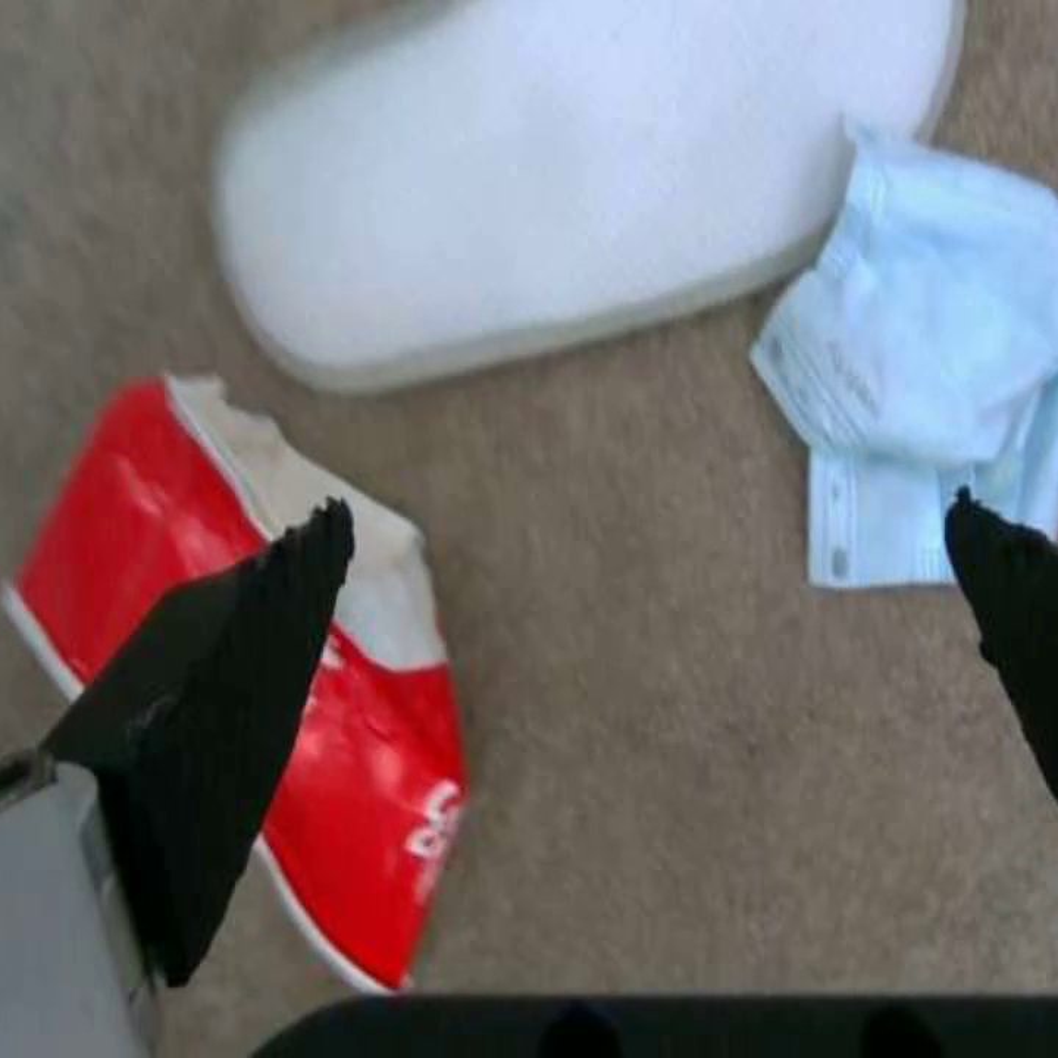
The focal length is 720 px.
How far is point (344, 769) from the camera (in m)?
0.216
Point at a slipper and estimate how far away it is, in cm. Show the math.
Pixel: (573, 177)
Opposite edges: (216, 239), (954, 65)
Span in the image = √((954 − 216)² + (239 − 65)²) = 758 px
Physical span ≈ 26.7 cm
Depth = focal length × physical span ÷ span in the image = 720 × 26.7 ÷ 758 = 25.4 cm
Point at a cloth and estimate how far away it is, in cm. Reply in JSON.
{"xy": [941, 338], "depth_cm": 23.5}
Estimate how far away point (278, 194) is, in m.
0.245
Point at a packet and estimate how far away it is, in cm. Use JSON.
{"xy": [360, 779], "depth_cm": 21.6}
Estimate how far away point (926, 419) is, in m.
0.235
